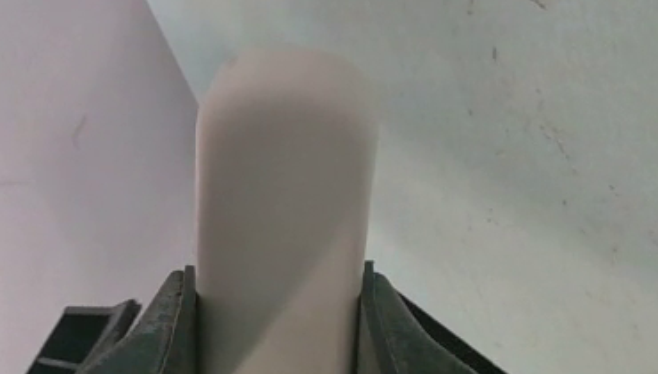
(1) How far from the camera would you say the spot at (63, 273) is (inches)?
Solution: 33.5 in
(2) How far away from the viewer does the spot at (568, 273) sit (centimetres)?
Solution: 32.0 cm
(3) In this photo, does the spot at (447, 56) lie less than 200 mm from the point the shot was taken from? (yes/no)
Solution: No
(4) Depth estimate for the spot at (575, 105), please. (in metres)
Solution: 0.257 m
